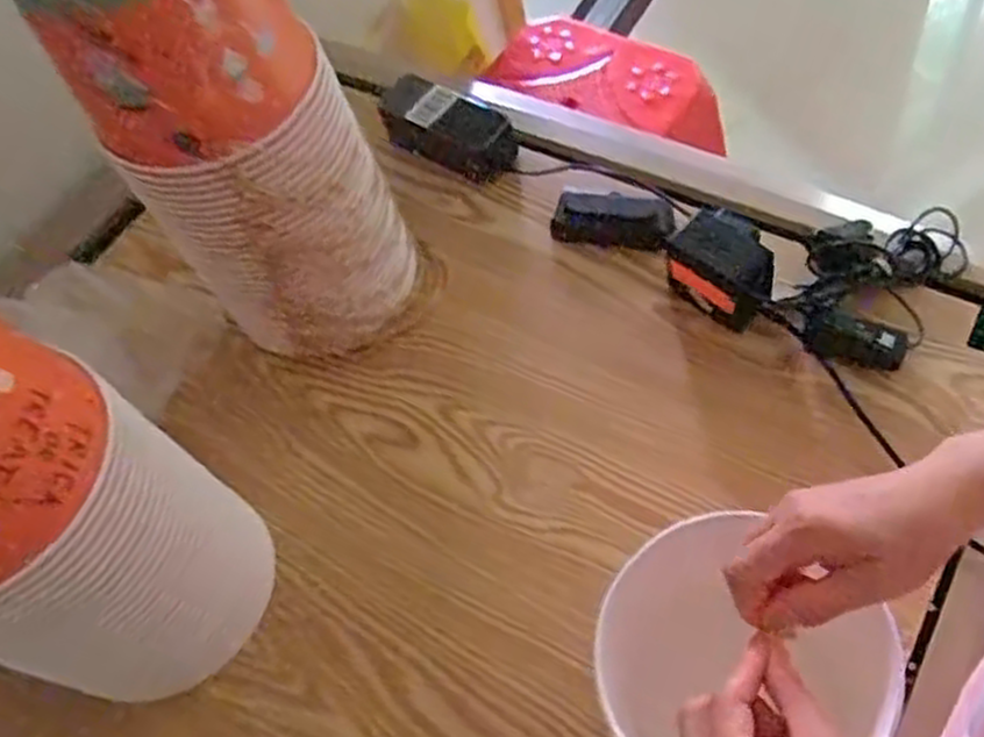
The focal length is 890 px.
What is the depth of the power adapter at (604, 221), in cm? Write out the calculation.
Edge pixels: (552, 215), (675, 226)
Actual size: about 11.0 cm
Apparent size = sqrt((675 - 552)^2 + (226 - 215)^2) = 123 px
Distance = focal length * actual size / apparent size = 890 * 11.0 / 123 = 79.6 cm
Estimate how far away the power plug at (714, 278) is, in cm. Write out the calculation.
Edge pixels: (673, 234), (770, 299)
Actual size: about 9.4 cm
Apparent size = sqrt((770 - 673)^2 + (299 - 234)^2) = 117 px
Distance = focal length * actual size / apparent size = 890 * 9.4 / 117 = 71.5 cm
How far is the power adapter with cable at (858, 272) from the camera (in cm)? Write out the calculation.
Edge pixels: (935, 207), (834, 361)
Actual size: about 15.1 cm
Apparent size = sqrt((935 - 834)^2 + (361 - 207)^2) = 184 px
Distance = focal length * actual size / apparent size = 890 * 15.1 / 184 = 73.0 cm
